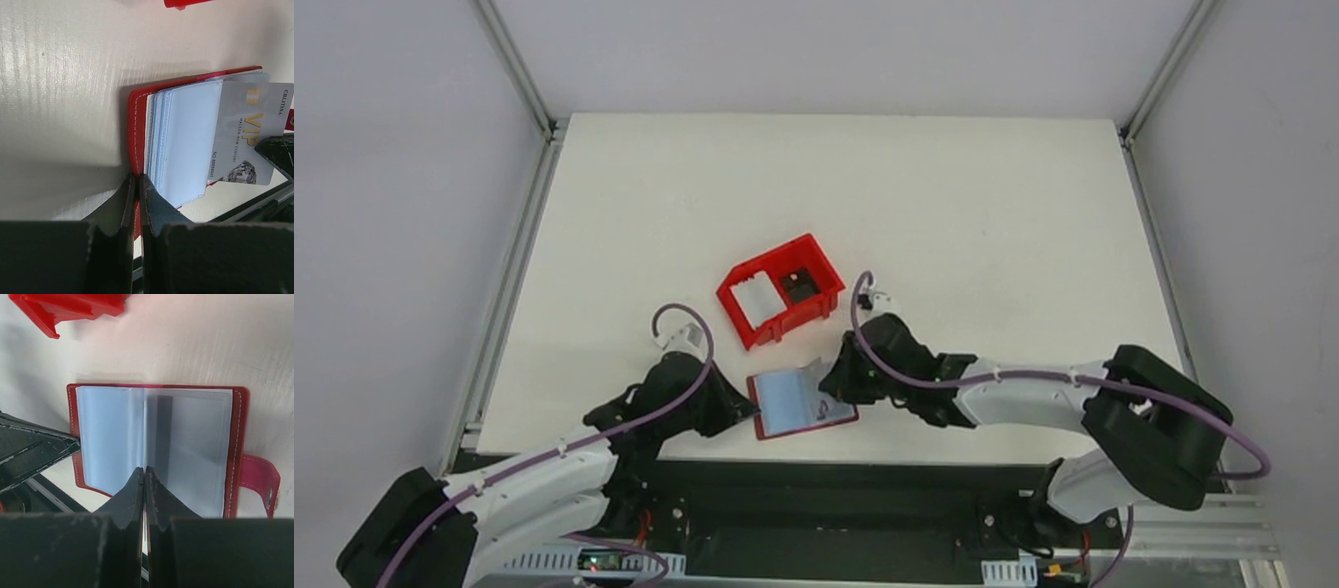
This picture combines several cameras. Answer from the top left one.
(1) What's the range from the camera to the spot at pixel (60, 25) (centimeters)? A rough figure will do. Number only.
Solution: 9
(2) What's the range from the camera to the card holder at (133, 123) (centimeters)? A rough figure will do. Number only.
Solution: 13
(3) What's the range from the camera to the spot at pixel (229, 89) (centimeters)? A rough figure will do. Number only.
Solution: 17
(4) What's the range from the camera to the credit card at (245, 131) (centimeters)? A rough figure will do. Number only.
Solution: 18
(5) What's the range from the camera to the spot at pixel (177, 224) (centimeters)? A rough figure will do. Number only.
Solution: 3
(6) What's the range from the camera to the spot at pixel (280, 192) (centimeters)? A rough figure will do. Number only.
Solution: 42
